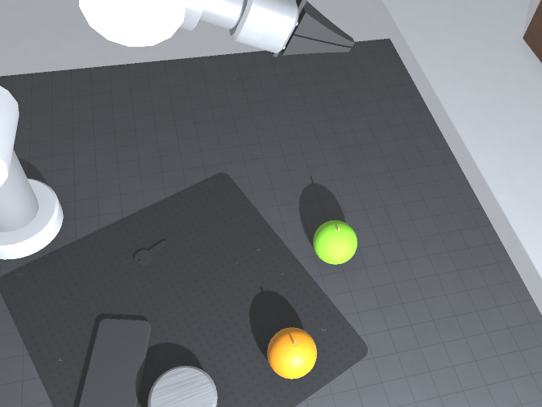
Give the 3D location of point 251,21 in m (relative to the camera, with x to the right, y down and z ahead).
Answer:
(-0.021, -0.199, 0.618)

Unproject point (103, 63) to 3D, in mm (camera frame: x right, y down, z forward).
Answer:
(-658, -552, 2251)

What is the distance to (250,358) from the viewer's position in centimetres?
77.3

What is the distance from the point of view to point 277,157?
3.271ft

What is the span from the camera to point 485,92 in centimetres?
225.6

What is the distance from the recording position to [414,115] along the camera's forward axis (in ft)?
3.53

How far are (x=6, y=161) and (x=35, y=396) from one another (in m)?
0.30

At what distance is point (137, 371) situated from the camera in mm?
749

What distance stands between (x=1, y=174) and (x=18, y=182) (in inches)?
3.00

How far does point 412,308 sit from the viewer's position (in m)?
0.83

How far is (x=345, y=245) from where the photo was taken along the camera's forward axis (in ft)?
2.71

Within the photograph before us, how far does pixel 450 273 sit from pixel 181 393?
17.43 inches

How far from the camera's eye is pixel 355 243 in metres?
0.84

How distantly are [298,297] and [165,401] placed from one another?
23.9 centimetres

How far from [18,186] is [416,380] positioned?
611 millimetres

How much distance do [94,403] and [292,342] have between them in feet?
0.85

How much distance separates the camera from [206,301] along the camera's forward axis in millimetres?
823

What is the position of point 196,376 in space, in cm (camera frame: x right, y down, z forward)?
(-9.4, 22.0, 72.1)
